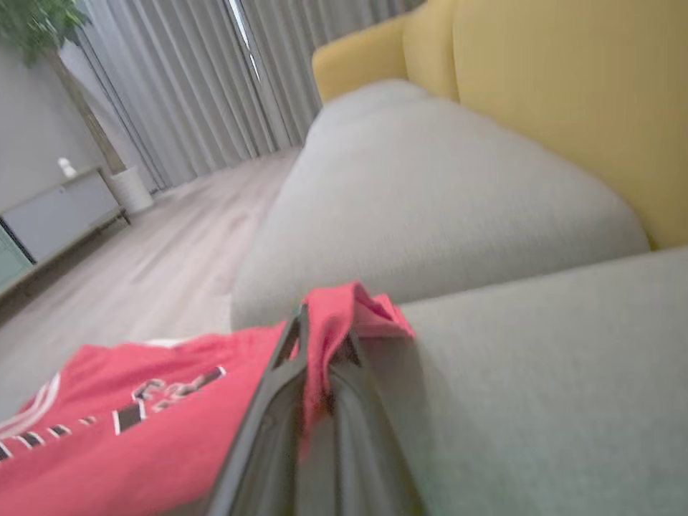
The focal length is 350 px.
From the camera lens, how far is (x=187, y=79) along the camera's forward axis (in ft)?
10.595

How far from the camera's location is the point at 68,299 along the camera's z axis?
66.72 inches

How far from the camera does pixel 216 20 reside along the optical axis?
302.8 cm

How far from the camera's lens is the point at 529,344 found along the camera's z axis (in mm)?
242

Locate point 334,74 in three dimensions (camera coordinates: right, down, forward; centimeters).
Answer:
(-7.0, -122.8, 245.6)

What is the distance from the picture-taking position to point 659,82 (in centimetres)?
40.6

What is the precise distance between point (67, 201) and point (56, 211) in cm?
12.2

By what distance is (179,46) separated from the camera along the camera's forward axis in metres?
3.112

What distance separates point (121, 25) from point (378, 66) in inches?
94.70

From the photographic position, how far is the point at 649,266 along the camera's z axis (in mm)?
297

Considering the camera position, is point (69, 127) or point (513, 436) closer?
point (513, 436)

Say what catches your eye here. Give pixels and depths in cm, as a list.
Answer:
- garment (127, 415): 21.1 cm

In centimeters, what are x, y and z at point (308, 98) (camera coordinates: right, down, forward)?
(-32.9, -144.4, 329.9)

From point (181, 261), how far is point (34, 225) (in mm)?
1073

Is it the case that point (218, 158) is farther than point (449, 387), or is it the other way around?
point (218, 158)

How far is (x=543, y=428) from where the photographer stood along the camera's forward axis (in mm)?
184

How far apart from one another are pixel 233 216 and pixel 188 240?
29.8 centimetres
